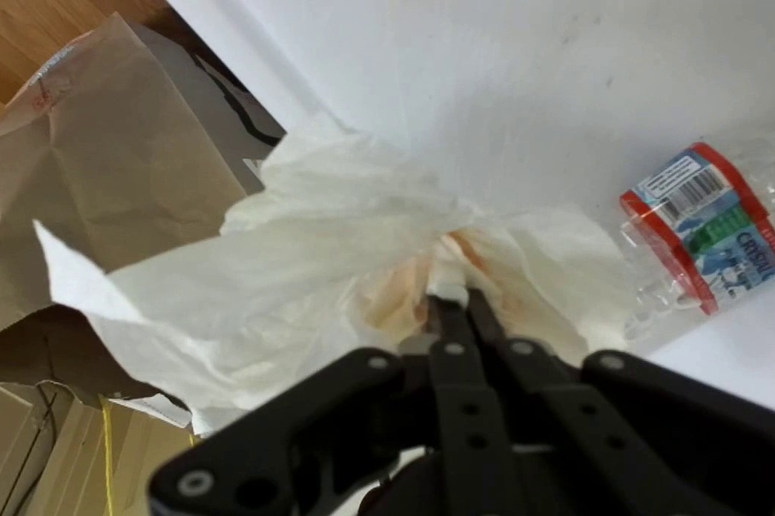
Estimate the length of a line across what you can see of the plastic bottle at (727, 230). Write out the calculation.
Real size ≈ 7.1 cm
Opposite edges: (698, 142), (748, 292)
Size in pixels = √((748 − 698)² + (292 − 142)²) = 158 px
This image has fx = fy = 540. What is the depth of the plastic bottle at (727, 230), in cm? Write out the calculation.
Depth = focal length × real size ÷ size in pixels = 540 × 7.1 ÷ 158 = 24.3 cm
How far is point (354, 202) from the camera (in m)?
0.167
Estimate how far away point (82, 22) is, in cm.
108.7
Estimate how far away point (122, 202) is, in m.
0.401
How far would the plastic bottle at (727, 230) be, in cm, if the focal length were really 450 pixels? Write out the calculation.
Depth = focal length × real size ÷ size in pixels = 450 × 7.1 ÷ 158 = 20.2 cm
